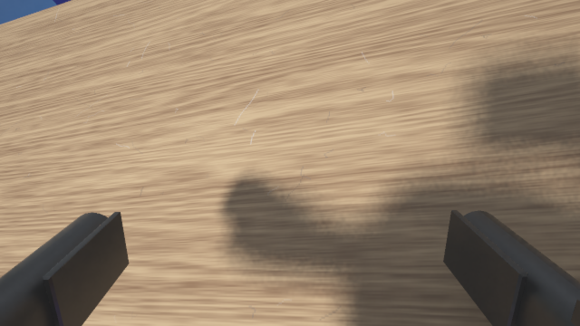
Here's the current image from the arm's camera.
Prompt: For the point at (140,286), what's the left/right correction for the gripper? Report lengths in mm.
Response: Around 60 mm left.

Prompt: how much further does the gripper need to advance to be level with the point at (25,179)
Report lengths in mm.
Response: About 110 mm along the axis.

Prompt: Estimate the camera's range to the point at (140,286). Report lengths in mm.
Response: 139 mm or so.

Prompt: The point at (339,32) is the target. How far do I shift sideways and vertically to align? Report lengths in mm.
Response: Go 30 mm right and 62 mm up.

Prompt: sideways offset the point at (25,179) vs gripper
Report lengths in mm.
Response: Approximately 160 mm left.

